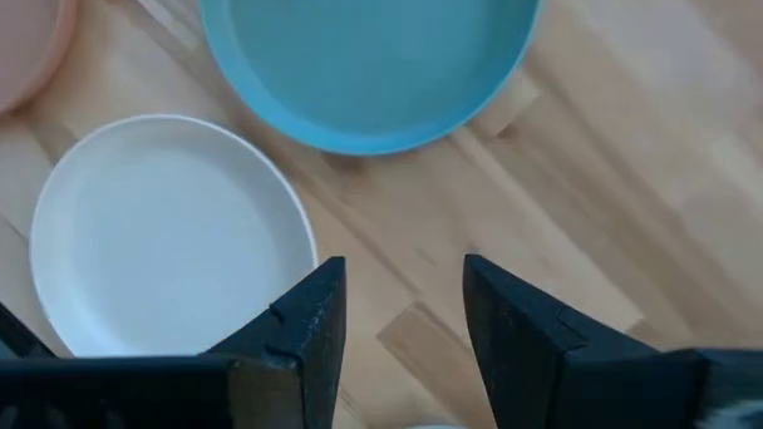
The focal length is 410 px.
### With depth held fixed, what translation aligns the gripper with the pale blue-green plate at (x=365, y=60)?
left: 12 mm, up: 50 mm

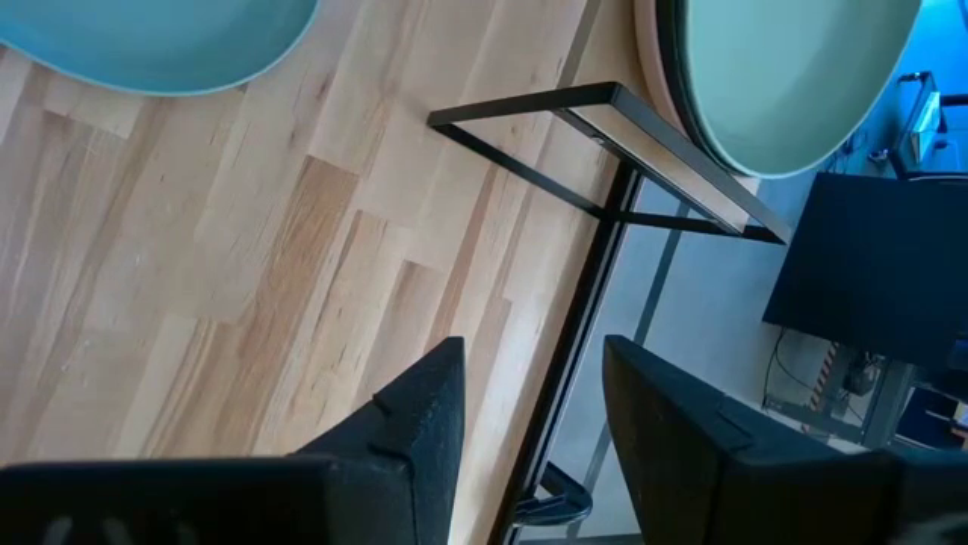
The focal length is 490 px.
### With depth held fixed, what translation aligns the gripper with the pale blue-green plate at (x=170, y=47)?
left: 185 mm, up: 77 mm

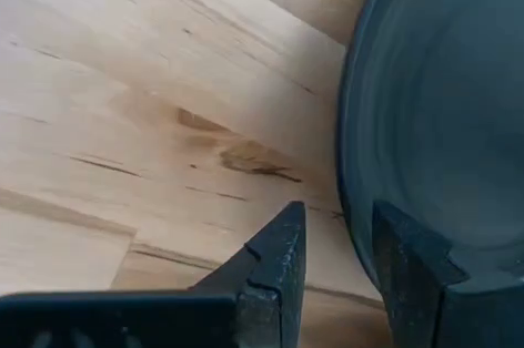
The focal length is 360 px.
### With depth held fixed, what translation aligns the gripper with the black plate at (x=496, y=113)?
right: 70 mm, up: 18 mm

